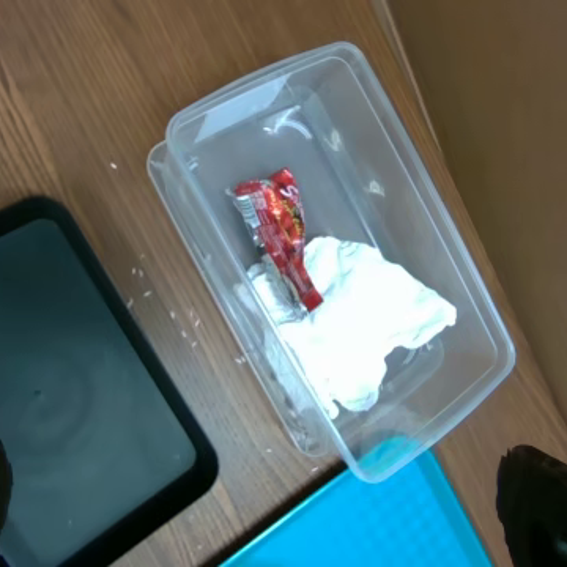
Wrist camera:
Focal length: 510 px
How far to the side of the end effector does the red wrapper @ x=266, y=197 lie? Reply in plain English.
Around 0.8 centimeters to the right.
How much further along its pointing direction must the tool tip go to reach the level of the red wrapper? Reply in plain English.
Looks like 38.7 centimeters.
